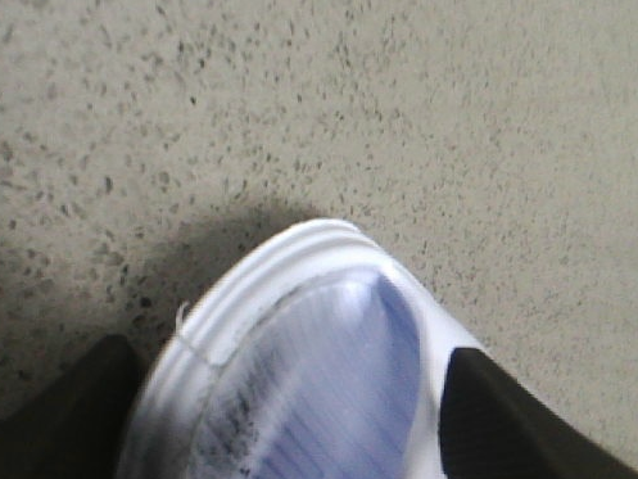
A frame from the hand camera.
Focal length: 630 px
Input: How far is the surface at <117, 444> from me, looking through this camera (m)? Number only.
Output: 0.104
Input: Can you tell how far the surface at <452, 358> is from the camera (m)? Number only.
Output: 0.114
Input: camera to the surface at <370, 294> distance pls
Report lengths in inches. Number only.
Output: 6.1
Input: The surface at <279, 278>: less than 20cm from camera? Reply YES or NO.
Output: YES.
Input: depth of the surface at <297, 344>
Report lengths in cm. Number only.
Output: 13.8
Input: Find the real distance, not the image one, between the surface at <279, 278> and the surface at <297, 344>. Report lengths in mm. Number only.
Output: 21
